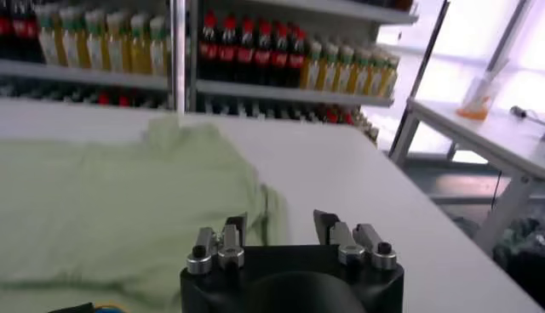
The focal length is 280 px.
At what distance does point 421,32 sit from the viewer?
1.684 m

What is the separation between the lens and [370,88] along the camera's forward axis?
1240 millimetres

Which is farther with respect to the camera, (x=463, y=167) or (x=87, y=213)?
(x=463, y=167)

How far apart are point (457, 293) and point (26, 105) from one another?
1013 millimetres

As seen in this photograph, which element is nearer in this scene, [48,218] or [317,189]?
[48,218]

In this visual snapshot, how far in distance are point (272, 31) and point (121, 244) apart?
3.127 feet

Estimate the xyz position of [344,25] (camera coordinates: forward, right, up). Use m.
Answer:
(1.203, 0.294, 0.577)

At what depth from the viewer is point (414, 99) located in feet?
3.862

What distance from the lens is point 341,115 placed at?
1.261 m

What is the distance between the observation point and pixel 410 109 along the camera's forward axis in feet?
3.877

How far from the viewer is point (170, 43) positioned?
3.115 ft

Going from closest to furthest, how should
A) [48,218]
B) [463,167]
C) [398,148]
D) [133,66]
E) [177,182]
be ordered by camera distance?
1. [48,218]
2. [177,182]
3. [133,66]
4. [398,148]
5. [463,167]

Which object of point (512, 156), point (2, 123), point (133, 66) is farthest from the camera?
point (133, 66)

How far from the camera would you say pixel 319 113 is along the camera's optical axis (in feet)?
4.068

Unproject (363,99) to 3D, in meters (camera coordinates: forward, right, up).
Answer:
(1.236, 0.384, 0.267)

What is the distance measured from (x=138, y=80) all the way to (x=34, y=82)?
1.226 ft

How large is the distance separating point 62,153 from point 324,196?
516 mm

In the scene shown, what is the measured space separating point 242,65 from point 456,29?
149.6cm

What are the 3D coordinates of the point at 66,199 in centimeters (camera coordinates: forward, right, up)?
(43.0, -32.1, -6.1)

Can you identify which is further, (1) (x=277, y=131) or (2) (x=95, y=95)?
(2) (x=95, y=95)

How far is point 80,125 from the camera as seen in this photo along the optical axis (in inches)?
26.30

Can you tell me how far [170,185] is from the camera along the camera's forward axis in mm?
497

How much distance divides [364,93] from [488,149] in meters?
0.514
